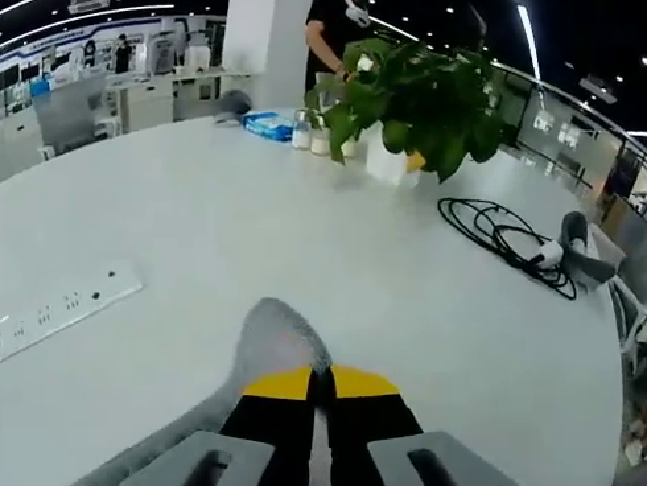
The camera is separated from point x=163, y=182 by 42 cm.
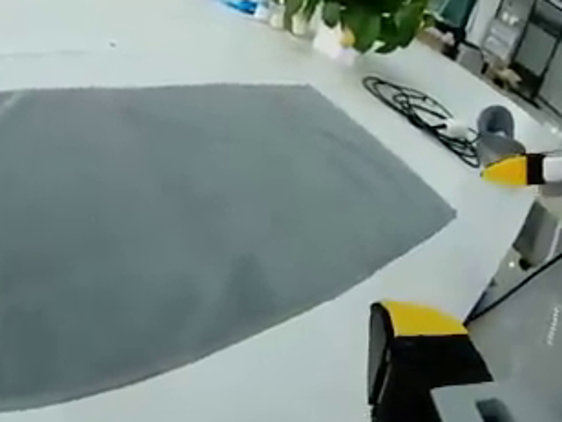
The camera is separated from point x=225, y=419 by 21 cm.
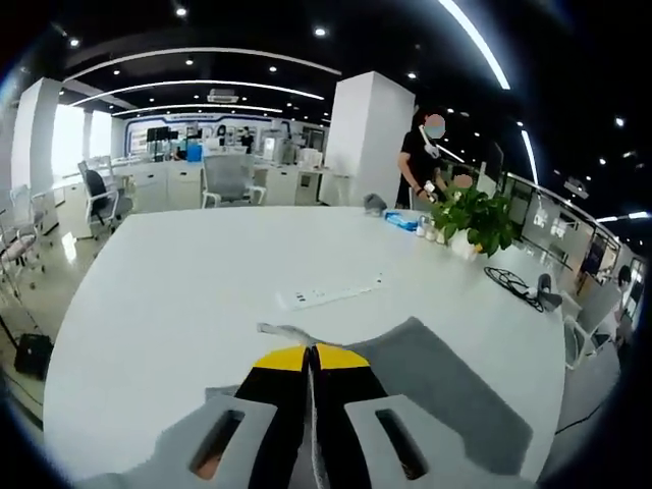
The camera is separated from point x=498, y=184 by 147 cm.
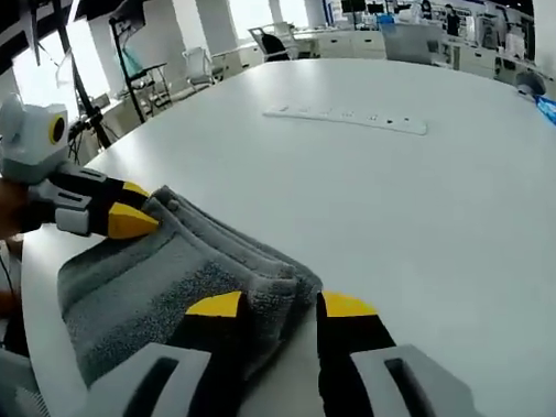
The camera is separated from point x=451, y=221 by 17 cm.
